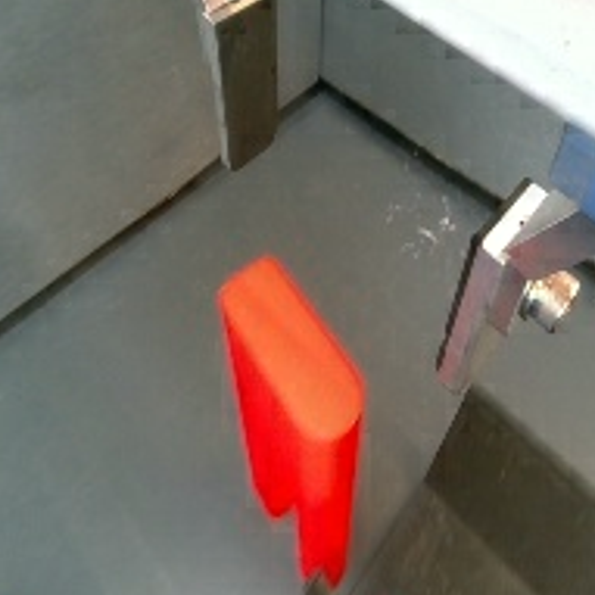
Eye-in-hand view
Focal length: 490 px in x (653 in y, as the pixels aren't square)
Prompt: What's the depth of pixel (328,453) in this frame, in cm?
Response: 12.8 centimetres

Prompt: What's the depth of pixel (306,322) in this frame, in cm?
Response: 14.3 centimetres

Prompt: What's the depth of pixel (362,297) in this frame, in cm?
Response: 27.9 centimetres

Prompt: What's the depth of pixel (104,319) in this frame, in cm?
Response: 27.6 centimetres

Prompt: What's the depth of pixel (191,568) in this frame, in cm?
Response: 20.5 centimetres

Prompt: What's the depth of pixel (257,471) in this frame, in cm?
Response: 20.6 centimetres

